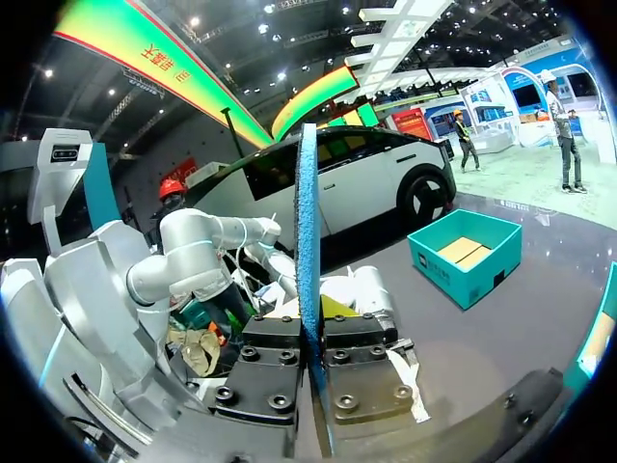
### Can you tell how far point (194, 87) is from the camera? Answer in a sentence.
I'd say 4.22 m.

### Point (213, 233) is how far from the camera? Tell me briefly.
About 0.47 m.

### Any idea how far point (292, 186) is from point (213, 233)? Tell me briefly.
Looks like 2.26 m.

### camera to point (292, 186) distance pls
Tell me briefly.
2.67 m, roughly.

### In this image, which is closer: point (279, 188) or point (308, 94)? Tell me briefly.
Point (279, 188), by the look of it.

### Tell me the distance from the viewpoint to point (406, 79). Answer in a sentence.
Its depth is about 5.69 m.

